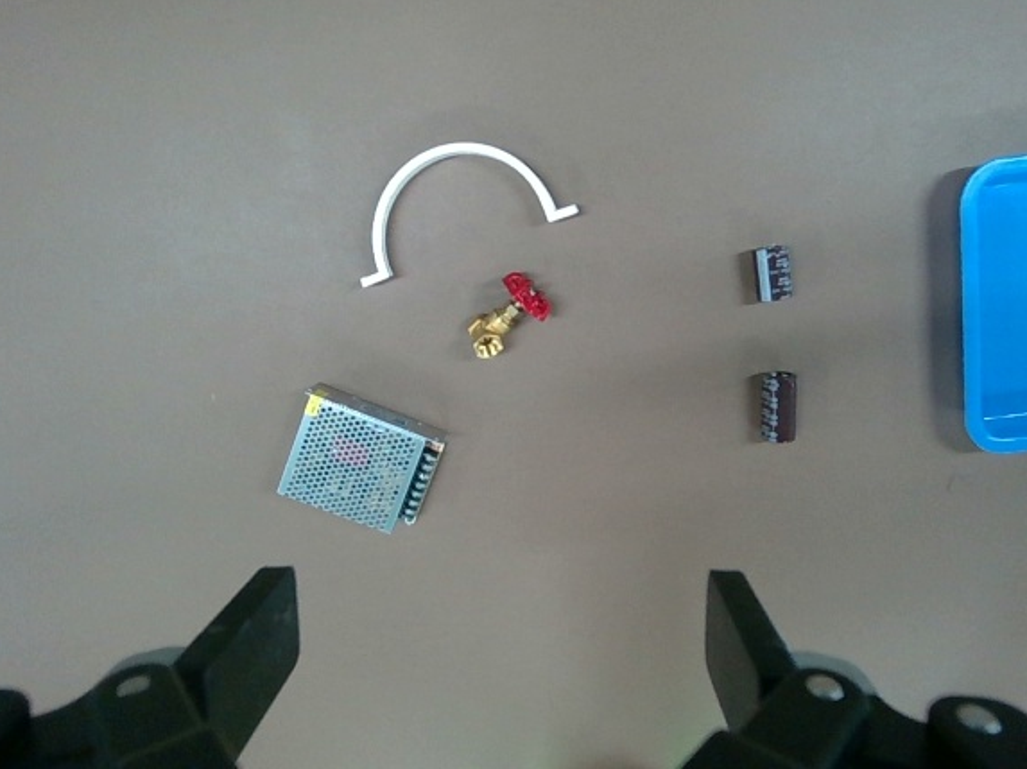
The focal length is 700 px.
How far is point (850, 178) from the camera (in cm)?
62.0
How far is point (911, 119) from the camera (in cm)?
61.2
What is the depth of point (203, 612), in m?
0.682
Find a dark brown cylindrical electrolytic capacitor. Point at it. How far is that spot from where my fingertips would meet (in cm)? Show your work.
Where the fingertips would meet: pixel (501, 609), depth: about 16.4 cm
Dark brown cylindrical electrolytic capacitor: pixel (780, 384), depth: about 62.2 cm
Forward = object depth - fingertip depth = 62.2 - 16.4 = 45.8 cm
Right of the fingertips: about 22.1 cm
Down from the fingertips: about -2.8 cm
Straight-line distance = sqrt(forward^2 + right^2 + down^2) = sqrt(45.8^2 + 22.1^2 + (-2.8)^2) = 50.9 cm
